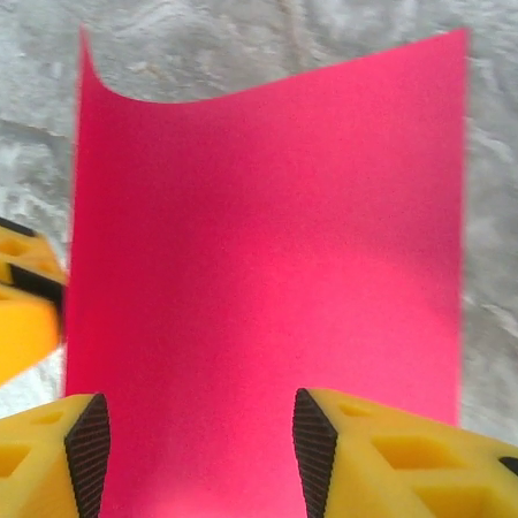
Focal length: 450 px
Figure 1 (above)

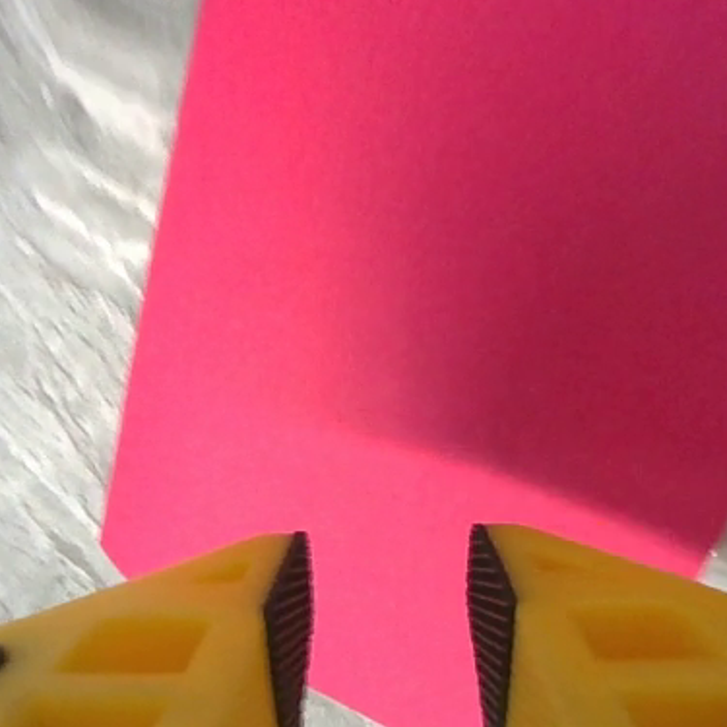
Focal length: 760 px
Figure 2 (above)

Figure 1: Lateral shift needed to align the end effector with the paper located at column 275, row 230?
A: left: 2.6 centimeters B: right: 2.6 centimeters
B

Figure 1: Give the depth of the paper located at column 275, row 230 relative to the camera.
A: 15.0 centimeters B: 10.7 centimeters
A

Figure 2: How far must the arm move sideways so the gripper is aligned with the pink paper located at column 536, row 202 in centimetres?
right: 1.9 centimeters

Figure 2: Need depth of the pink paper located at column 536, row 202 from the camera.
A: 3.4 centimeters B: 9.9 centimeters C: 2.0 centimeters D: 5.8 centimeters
B

